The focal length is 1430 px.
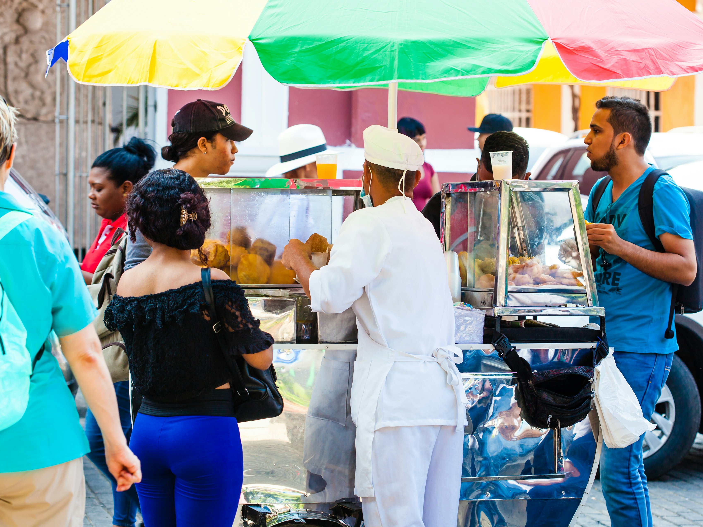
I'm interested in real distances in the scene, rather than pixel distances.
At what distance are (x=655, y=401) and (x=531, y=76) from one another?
2.44 meters

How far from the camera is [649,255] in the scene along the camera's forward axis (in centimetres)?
630

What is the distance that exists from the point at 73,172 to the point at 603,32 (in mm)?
9273

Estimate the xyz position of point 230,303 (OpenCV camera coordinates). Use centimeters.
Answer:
(-39, 13, 465)

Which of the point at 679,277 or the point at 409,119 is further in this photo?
the point at 409,119

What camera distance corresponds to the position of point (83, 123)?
1408 cm

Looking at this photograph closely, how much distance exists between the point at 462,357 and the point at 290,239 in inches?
40.6

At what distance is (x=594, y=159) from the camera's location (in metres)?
6.91

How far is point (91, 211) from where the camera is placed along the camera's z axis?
47.3 feet

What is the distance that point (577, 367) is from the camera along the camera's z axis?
6.06 metres

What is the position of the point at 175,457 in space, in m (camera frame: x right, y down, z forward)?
(-0.57, 0.63, 4.64)

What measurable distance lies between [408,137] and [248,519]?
178 cm

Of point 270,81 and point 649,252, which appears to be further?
point 270,81

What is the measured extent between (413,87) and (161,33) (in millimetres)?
4305

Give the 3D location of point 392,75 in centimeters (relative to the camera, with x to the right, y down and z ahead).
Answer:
(13, -60, 460)

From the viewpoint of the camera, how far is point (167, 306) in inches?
180

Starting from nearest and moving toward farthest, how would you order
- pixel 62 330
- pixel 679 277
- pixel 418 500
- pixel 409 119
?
1. pixel 62 330
2. pixel 418 500
3. pixel 679 277
4. pixel 409 119

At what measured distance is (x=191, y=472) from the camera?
465cm

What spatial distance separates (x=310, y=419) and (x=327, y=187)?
1008 millimetres

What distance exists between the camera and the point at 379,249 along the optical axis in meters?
5.16

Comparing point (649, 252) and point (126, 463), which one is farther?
point (649, 252)

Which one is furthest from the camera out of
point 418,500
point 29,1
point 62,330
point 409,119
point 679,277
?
point 29,1

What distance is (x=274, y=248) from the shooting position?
20.3ft
